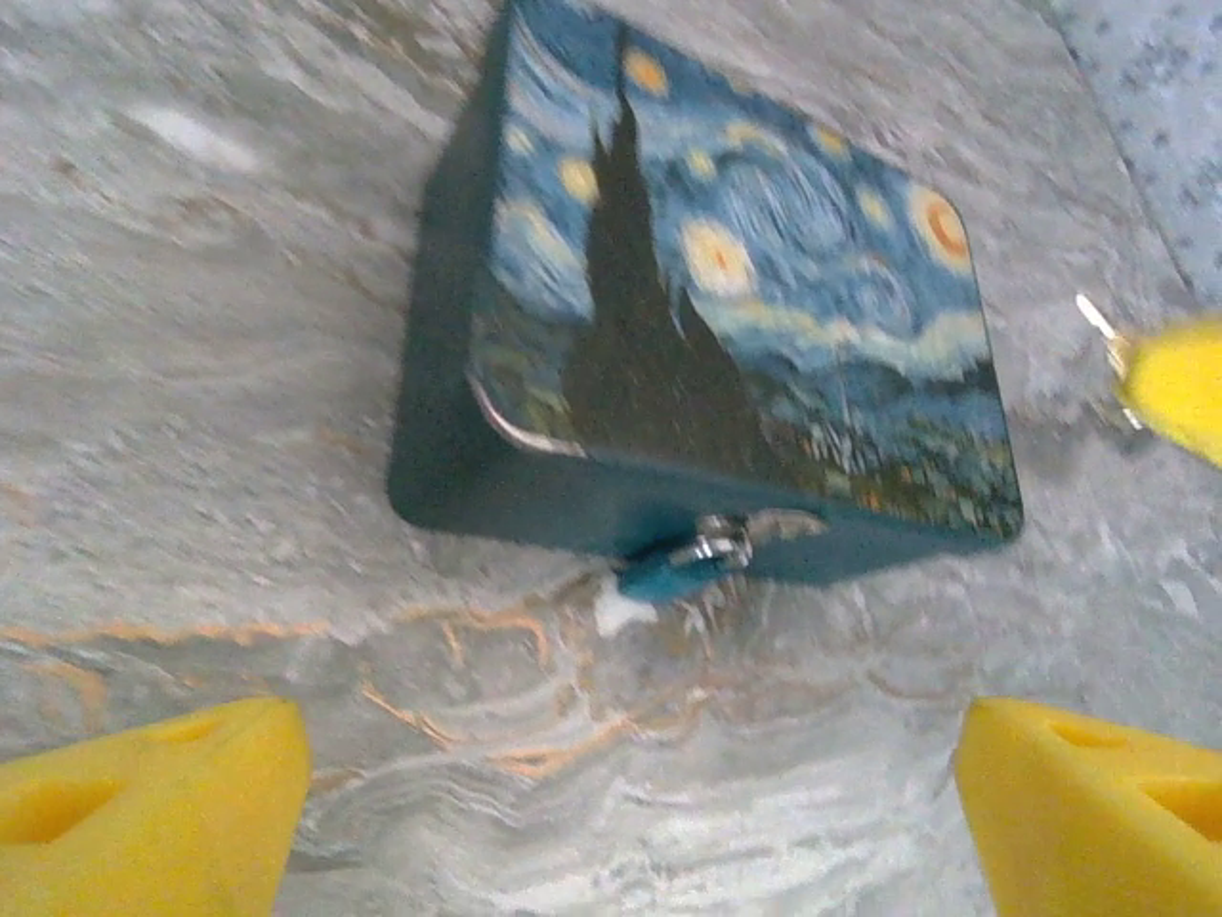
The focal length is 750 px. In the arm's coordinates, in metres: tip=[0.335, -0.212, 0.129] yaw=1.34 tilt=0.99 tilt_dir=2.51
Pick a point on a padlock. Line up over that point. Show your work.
Padlock: pixel (673, 566)
Going straight down, the gripper lands at: (395, 771)
Offset right in the image ~ 0.063 m
Offset up in the image ~ 0.054 m
Image right, in the arm's axes = (cos(yaw), sin(yaw)) = (cos(1.34), sin(1.34)) = (0.229, 0.973)
Image up, in the arm's axes = (-sin(yaw), cos(yaw)) = (-0.973, 0.229)
Move = offset right * image right + offset up * image up = 0.063 * (0.229, 0.973) + 0.054 * (-0.973, 0.229) = (-0.038, 0.074) m
New position = tip + move = (0.335, -0.212) + (-0.038, 0.074) = (0.297, -0.138) m
Distance to move = sqrt((-0.038)**2 + 0.074**2) = 0.083 m
Lined up before moving (within 0.02 m)? 0.083 >= 0.02, so no
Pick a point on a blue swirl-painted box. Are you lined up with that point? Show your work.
Blue swirl-painted box: pixel (736, 316)
Going straight down, the gripper lands at: (395, 771)
Offset right in the image ~ 0.050 m
Offset up in the image ~ 0.102 m
Image right, in the arm's axes = (cos(yaw), sin(yaw)) = (cos(1.34), sin(1.34)) = (0.229, 0.973)
Image up, in the arm's axes = (-sin(yaw), cos(yaw)) = (-0.973, 0.229)
Move = offset right * image right + offset up * image up = 0.050 * (0.229, 0.973) + 0.102 * (-0.973, 0.229) = (-0.088, 0.072) m
New position = tip + move = (0.335, -0.212) + (-0.088, 0.072) = (0.247, -0.140) m
Distance to move = sqrt((-0.088)**2 + 0.072**2) = 0.114 m
Lined up (within 0.02 m)? 0.114 >= 0.02, so no
